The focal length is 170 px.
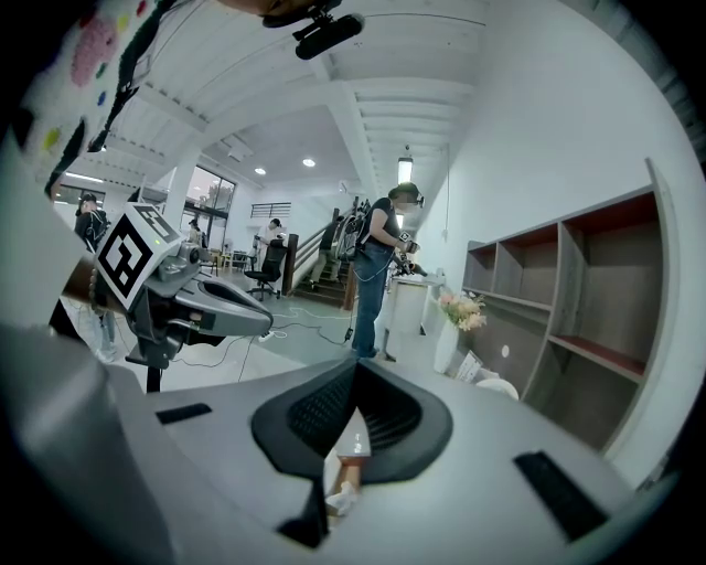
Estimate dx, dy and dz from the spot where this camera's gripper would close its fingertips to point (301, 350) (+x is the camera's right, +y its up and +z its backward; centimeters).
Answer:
(-49.6, -59.2, -130.2)

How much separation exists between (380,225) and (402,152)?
1.82 m

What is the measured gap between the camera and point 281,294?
3.26 meters

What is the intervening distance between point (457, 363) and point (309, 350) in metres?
1.22

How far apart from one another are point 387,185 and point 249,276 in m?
3.20

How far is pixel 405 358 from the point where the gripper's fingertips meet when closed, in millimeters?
680

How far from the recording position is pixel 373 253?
1235 mm

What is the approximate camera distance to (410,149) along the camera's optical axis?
1.99m

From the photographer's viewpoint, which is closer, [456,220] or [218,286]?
[218,286]

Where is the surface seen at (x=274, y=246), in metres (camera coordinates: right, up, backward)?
(-1.631, 0.648, -3.051)

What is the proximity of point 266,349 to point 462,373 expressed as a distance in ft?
4.76

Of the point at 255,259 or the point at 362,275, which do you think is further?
the point at 255,259

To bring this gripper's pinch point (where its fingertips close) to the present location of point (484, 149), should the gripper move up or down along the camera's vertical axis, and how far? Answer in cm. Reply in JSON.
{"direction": "up", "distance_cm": 93.0}

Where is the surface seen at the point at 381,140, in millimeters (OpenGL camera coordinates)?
(334, 1932, -1915)

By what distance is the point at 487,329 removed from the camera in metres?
0.71

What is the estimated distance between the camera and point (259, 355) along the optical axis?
1.23 meters

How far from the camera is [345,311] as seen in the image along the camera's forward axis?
2.91 metres

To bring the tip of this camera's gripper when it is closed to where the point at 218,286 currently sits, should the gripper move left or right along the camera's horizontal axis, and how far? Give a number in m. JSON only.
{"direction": "left", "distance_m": 0.156}

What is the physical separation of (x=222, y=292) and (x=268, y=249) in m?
3.29

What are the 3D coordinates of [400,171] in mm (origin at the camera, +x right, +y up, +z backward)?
(614, 1512, -2059)

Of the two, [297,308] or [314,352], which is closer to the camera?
[314,352]

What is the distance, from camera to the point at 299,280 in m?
3.58

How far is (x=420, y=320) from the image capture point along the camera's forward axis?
1.47 meters

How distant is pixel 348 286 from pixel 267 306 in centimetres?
144.5

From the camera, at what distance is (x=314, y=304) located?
3094 millimetres

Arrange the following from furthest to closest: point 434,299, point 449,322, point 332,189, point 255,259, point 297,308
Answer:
point 332,189 → point 255,259 → point 297,308 → point 434,299 → point 449,322

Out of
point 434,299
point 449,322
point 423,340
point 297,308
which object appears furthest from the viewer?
point 297,308
